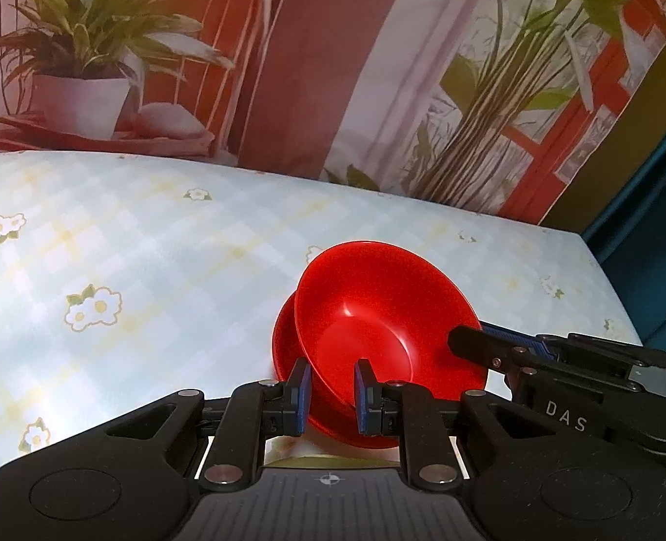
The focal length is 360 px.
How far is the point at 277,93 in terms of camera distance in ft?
1.275

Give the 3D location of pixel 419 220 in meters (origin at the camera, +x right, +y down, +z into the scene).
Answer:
(0.102, -0.059, 0.421)

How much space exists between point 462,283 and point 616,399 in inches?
10.59

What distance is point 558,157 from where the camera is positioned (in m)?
0.469

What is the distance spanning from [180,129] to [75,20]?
0.670ft

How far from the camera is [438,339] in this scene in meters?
0.222

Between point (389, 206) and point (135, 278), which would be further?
point (389, 206)

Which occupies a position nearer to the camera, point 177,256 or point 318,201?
point 177,256

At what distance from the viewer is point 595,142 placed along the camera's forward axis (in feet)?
1.452

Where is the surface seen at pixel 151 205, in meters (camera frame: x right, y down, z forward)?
(-0.166, -0.060, 0.303)

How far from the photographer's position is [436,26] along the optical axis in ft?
1.076

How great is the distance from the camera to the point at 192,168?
35.8 cm

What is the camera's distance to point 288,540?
4.3cm

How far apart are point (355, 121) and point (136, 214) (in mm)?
280

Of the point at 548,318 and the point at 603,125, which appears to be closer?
the point at 548,318

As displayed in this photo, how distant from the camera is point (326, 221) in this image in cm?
36.5

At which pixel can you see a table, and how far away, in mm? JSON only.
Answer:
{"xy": [93, 242], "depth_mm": 257}

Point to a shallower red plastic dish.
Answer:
(284, 335)

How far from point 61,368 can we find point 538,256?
1.855 ft

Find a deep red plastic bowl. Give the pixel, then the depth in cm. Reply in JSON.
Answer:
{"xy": [377, 320], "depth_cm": 23.3}
